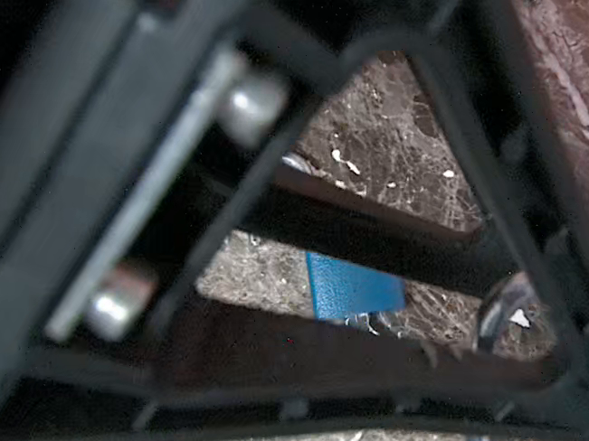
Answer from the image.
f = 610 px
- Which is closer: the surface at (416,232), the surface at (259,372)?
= surface at (259,372)
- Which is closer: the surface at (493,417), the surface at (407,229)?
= surface at (493,417)
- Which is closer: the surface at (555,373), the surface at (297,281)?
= surface at (555,373)
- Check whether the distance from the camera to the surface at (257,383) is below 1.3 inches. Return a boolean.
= False
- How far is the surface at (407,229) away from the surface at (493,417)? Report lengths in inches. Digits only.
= 1.6
